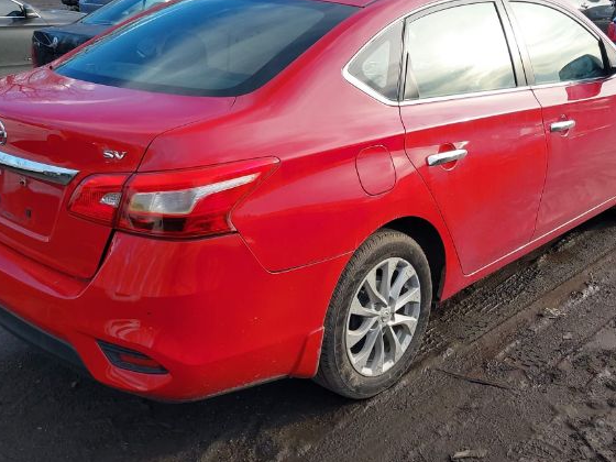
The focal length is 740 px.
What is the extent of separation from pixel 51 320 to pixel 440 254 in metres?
1.65

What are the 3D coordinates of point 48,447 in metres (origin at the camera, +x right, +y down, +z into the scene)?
(-0.99, 0.82, 2.86)

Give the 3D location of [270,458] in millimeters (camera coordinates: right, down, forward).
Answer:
(-142, 852, 2821)

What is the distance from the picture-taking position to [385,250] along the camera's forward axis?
2.92 m

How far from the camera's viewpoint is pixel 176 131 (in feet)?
7.93

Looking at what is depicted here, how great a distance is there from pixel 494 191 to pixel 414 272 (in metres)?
0.63

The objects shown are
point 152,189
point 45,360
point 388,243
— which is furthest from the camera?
point 45,360

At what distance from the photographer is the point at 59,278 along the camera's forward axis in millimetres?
2600

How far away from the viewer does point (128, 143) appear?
94.2 inches

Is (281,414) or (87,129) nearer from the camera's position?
(87,129)

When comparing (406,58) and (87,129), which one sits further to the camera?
(406,58)

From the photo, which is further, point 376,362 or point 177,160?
point 376,362

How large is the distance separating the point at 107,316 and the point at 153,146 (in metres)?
0.58

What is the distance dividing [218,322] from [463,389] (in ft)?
4.30

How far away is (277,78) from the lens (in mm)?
2759

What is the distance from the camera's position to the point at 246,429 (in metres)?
2.98

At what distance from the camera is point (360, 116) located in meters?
2.83

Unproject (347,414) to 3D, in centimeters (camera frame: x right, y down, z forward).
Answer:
(16, 75, 308)

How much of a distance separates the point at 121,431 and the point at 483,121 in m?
2.03

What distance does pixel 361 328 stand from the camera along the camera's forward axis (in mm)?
3007

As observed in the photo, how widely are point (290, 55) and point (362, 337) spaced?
3.81ft

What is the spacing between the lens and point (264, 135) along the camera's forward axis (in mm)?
2523

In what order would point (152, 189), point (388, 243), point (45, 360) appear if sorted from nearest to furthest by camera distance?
point (152, 189) < point (388, 243) < point (45, 360)
